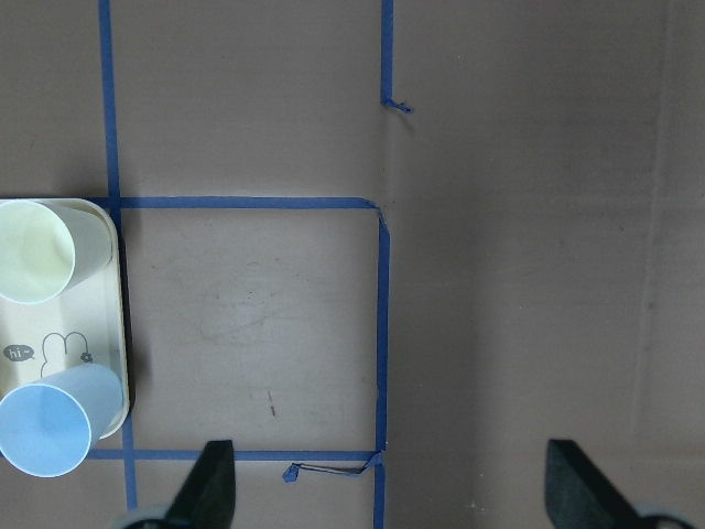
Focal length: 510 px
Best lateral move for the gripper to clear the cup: right.
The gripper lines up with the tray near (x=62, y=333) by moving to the left.
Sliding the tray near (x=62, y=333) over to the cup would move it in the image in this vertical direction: down.
